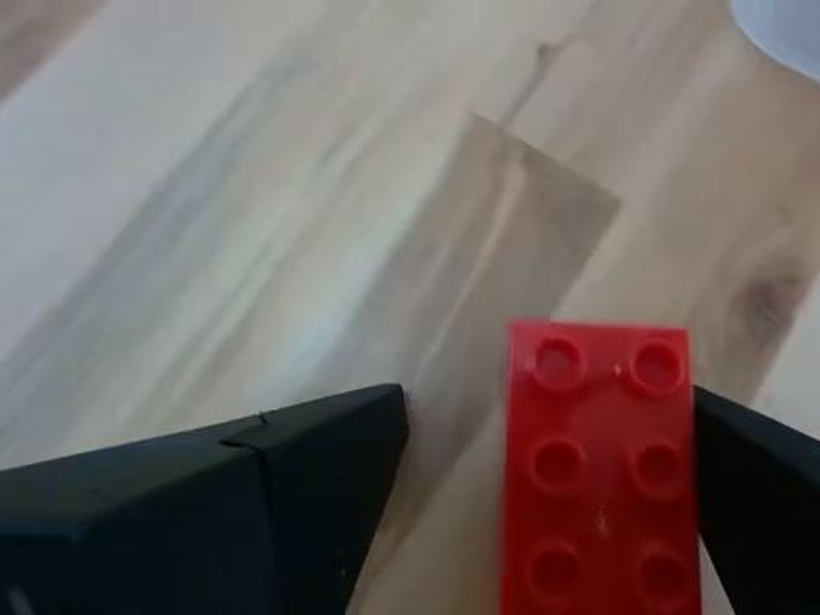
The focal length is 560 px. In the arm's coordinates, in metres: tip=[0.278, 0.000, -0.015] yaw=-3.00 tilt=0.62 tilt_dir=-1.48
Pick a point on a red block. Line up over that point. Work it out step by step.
Red block: at (598, 497)
Going straight down, the gripper lands at: (525, 409)
Error right in the picture ≈ 0.010 m
Error up in the picture ≈ -0.017 m
Picture right, in the arm's axes = (cos(yaw), sin(yaw)) = (cos(-3.00), sin(-3.00)) = (-0.990, -0.141)
Picture up, in the arm's axes = (-sin(yaw), cos(yaw)) = (0.141, -0.990)
Move = error right * picture right + error up * picture up = 0.010 * (-0.990, -0.141) + (-0.017) * (0.141, -0.990) = (-0.012, 0.015) m
New position = tip + move = (0.278, 0.000) + (-0.012, 0.015) = (0.266, 0.015) m
Length of the move = sqrt((-0.012)^2 + 0.015^2) = 0.019 m
Lined up already (within 0.02 m)? 0.019 < 0.02, so yes
